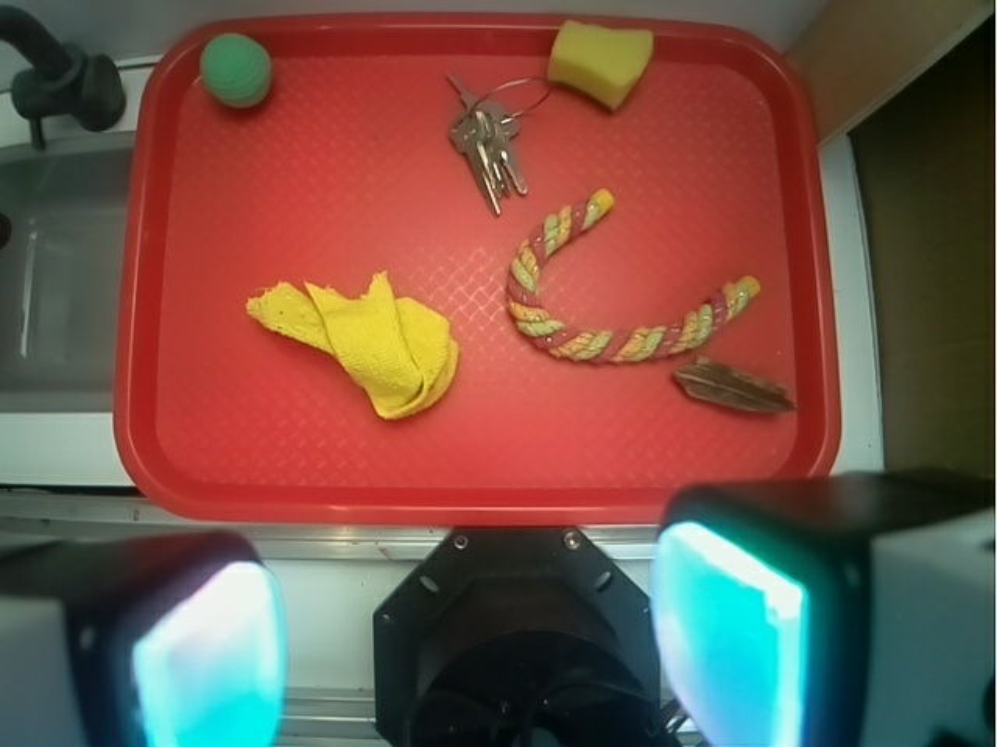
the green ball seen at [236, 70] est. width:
4.2cm
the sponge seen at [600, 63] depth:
28.7cm
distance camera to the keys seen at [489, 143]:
30.4cm
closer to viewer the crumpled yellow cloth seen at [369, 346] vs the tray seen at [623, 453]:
the crumpled yellow cloth
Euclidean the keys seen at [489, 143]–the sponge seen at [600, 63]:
7.8cm
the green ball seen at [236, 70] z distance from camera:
28.7cm
